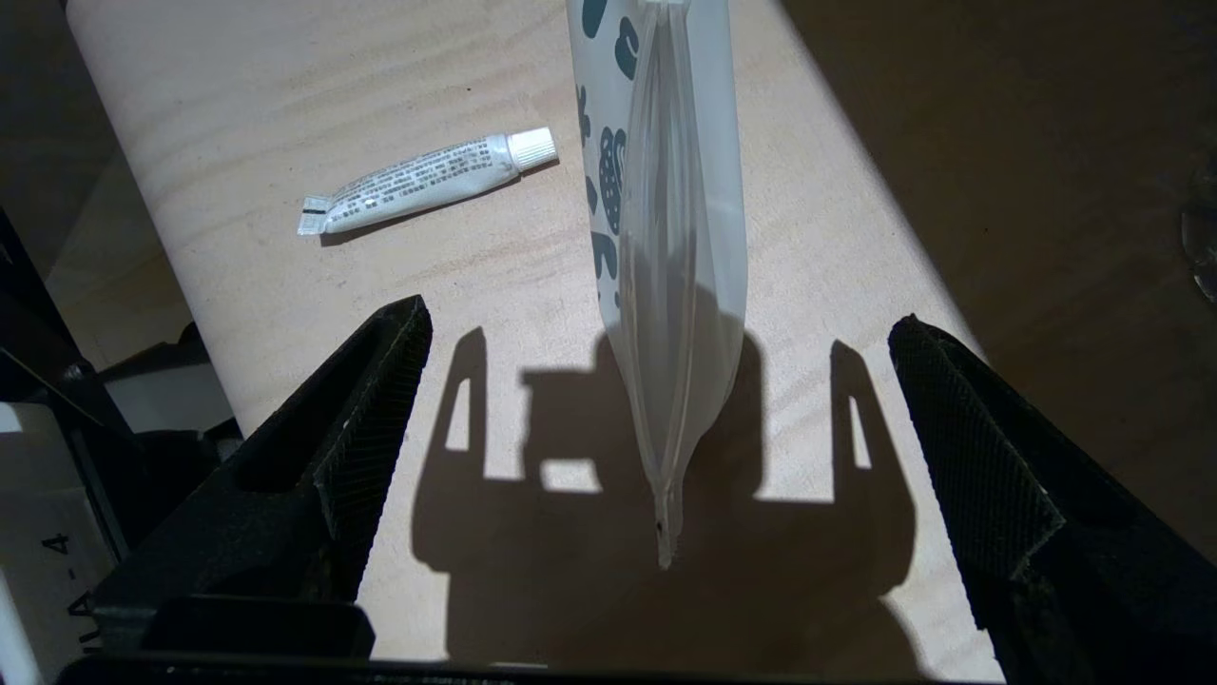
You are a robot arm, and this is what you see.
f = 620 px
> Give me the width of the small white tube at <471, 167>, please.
0.6 in
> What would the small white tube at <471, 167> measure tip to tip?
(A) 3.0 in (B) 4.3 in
A
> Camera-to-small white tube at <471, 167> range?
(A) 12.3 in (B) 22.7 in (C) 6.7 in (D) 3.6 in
C
